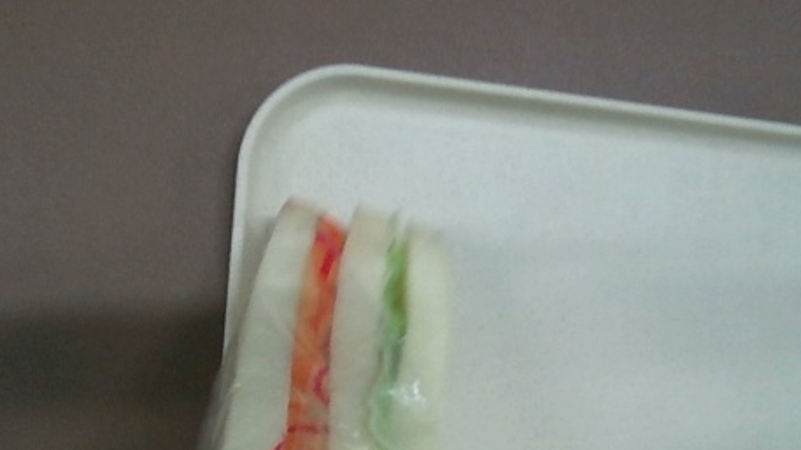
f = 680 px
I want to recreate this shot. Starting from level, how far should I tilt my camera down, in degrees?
81°
